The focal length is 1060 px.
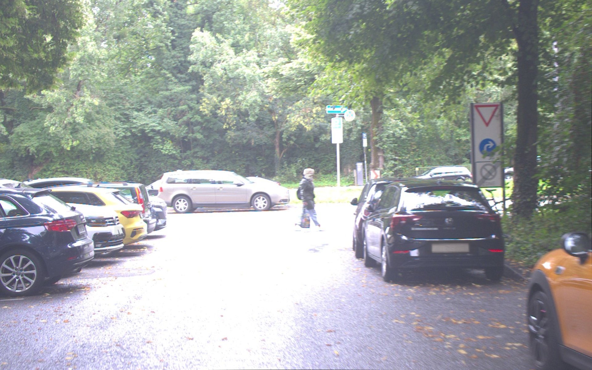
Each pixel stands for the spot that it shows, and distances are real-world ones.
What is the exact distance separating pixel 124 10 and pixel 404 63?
4732 cm

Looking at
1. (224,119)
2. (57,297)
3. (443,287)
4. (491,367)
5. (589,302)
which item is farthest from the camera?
(224,119)

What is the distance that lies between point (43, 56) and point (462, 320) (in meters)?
14.2

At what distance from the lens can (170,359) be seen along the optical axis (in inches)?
338

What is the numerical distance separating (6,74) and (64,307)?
12.1 metres

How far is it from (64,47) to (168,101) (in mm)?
54740

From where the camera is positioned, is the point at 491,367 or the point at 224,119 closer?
the point at 491,367

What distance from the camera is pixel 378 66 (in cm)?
2229

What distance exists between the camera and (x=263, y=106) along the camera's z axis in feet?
228

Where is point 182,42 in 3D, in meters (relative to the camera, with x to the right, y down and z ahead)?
(-8.28, -10.20, 78.11)

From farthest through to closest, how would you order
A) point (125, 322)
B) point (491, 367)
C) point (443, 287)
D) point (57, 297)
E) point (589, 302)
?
point (443, 287) > point (57, 297) > point (125, 322) > point (491, 367) > point (589, 302)

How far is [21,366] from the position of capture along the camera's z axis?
8236 mm

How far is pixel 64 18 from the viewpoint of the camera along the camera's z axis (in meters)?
24.0

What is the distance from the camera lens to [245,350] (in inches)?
350

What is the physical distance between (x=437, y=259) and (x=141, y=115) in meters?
62.8

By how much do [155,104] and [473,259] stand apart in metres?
64.8

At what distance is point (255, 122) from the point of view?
7780 cm

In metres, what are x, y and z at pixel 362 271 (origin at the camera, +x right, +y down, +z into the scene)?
(1.09, 1.43, 16.81)

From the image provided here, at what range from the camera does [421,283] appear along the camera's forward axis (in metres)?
14.8

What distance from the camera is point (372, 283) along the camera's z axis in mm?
14911

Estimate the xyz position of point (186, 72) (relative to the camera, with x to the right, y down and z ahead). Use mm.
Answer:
(-7911, -7909, 77592)

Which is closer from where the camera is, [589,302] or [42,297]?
[589,302]

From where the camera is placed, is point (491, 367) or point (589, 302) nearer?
point (589, 302)
